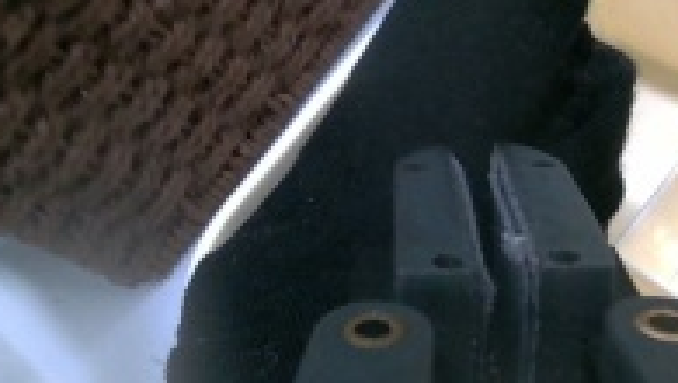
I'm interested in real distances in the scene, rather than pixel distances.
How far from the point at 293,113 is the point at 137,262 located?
0.231ft

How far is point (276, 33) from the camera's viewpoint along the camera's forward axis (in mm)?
240

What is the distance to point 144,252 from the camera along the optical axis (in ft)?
0.812

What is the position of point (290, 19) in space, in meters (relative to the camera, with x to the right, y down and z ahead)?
(-0.015, -0.055, 0.242)

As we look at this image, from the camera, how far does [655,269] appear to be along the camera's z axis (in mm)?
167

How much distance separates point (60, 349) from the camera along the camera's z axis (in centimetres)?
27.0

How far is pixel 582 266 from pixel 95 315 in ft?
0.746

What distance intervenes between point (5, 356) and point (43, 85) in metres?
0.125

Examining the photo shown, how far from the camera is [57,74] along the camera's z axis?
0.201 m

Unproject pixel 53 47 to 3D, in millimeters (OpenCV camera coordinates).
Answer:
(-72, -37, 197)

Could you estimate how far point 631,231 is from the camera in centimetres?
14.6

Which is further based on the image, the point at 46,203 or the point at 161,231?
the point at 161,231

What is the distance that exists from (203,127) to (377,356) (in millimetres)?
184

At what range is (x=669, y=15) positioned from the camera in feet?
0.589

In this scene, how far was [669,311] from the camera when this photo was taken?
0.067m

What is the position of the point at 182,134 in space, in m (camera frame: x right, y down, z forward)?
(-0.047, -0.018, 0.237)

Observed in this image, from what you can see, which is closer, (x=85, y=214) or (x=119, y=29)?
(x=119, y=29)

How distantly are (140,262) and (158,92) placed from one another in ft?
0.192

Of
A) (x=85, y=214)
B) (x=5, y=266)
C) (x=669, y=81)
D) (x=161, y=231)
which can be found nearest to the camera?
(x=669, y=81)

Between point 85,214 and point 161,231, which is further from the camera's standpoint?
point 161,231

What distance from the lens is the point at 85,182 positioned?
0.223 m

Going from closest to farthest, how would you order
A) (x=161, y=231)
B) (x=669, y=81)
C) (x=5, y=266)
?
(x=669, y=81)
(x=161, y=231)
(x=5, y=266)

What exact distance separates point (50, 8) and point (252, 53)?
6.5cm
